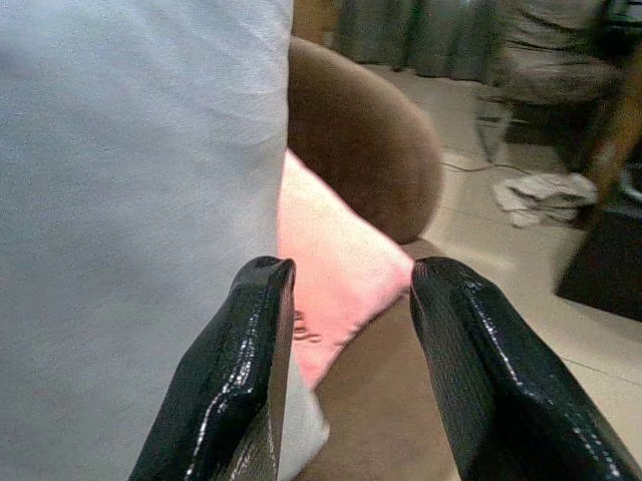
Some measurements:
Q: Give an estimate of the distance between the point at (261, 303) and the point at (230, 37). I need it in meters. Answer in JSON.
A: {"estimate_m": 0.155}
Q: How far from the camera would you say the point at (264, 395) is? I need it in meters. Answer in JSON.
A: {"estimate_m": 0.062}
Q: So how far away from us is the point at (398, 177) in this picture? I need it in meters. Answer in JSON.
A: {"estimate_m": 0.688}
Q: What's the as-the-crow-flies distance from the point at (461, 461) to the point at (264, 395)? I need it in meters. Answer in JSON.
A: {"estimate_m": 0.039}
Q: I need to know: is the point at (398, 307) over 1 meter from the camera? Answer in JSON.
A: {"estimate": false}
